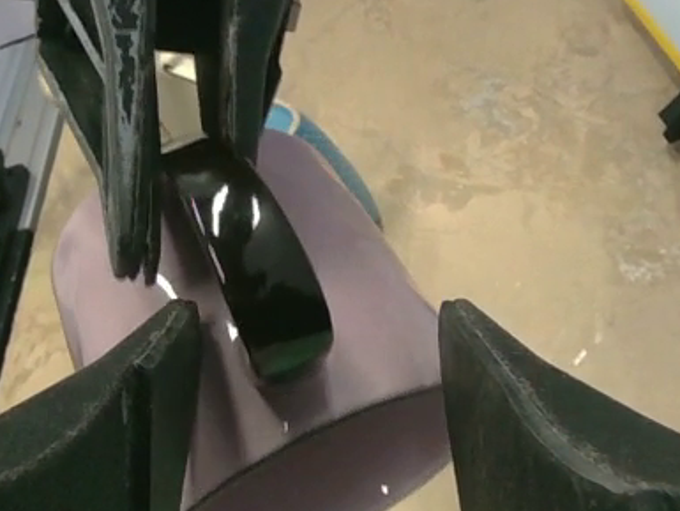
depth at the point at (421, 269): 0.455 m
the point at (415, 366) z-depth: 0.152 m
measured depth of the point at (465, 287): 0.437 m
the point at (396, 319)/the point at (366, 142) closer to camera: the point at (396, 319)
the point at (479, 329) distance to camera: 0.123 m
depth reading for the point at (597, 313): 0.401 m
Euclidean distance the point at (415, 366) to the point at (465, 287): 0.291 m
